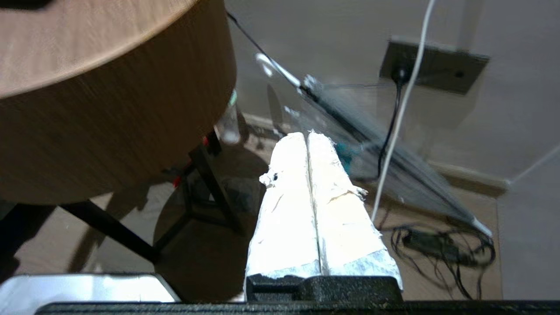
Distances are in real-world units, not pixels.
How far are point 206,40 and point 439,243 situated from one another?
0.715 metres

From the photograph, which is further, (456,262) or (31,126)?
(456,262)

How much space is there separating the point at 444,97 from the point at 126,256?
867 millimetres

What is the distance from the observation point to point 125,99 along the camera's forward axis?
0.840 feet

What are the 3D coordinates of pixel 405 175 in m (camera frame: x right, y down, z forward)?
(0.294, 0.035, 0.668)

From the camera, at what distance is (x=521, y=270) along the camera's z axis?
63.9 centimetres

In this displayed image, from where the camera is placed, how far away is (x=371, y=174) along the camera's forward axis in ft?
2.234

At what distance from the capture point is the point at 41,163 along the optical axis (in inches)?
10.34

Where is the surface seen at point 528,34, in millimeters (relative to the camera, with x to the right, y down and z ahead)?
(401, -204, 451)

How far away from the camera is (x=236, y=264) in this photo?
0.712 metres

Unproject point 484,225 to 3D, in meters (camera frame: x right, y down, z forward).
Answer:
(0.553, 0.176, 0.762)

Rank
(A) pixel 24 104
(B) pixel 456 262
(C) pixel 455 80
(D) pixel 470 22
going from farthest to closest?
(B) pixel 456 262 → (C) pixel 455 80 → (D) pixel 470 22 → (A) pixel 24 104

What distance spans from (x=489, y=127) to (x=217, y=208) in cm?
69.9

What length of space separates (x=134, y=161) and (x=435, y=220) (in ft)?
2.435

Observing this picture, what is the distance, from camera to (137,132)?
288mm

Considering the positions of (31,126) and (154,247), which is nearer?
(31,126)

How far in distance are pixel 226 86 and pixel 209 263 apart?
50.8cm

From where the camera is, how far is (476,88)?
556 mm

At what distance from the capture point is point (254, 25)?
612 millimetres

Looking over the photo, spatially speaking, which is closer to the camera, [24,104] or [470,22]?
[24,104]

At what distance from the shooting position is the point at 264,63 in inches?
27.14

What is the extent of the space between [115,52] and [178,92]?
0.244 feet

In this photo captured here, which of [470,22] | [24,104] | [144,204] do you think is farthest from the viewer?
[144,204]
